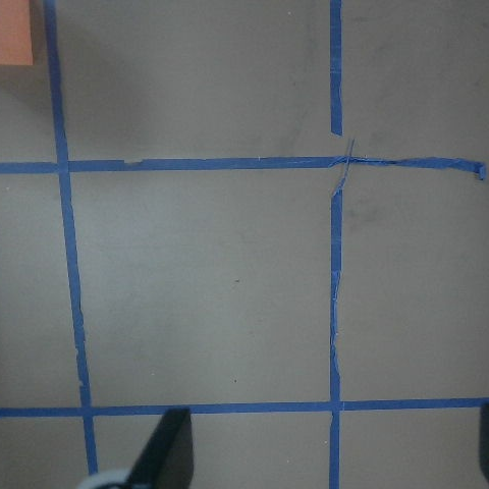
How far off are the gripper fingertips from the orange block seen at (6, 15)?
a) 20 cm
b) 77 cm
c) 39 cm
Answer: c
